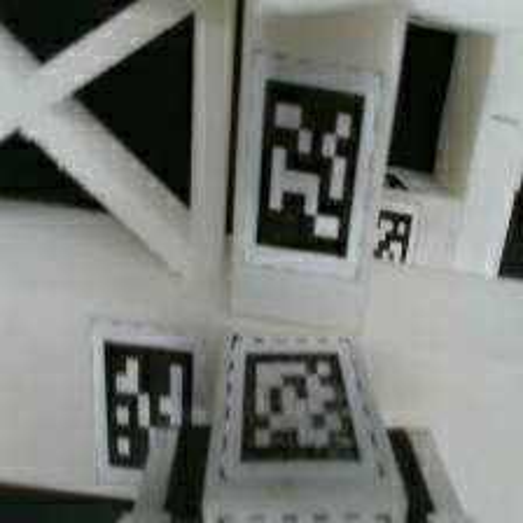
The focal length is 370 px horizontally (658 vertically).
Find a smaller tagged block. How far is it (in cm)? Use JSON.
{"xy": [145, 379], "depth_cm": 8.4}
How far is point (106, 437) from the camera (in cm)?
8.7
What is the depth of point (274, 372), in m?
0.07
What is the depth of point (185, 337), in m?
0.08
